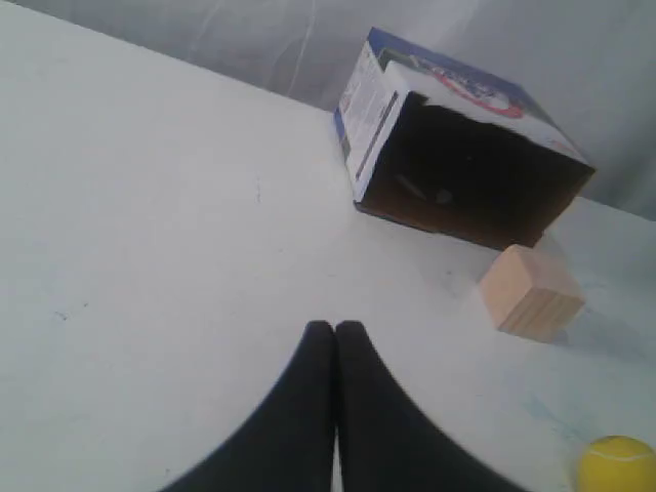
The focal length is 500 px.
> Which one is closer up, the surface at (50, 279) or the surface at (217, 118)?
surface at (50, 279)
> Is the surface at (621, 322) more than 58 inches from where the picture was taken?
no
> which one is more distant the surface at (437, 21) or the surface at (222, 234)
surface at (437, 21)
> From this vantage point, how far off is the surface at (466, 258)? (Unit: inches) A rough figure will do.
22
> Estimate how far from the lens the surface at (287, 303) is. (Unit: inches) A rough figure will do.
15
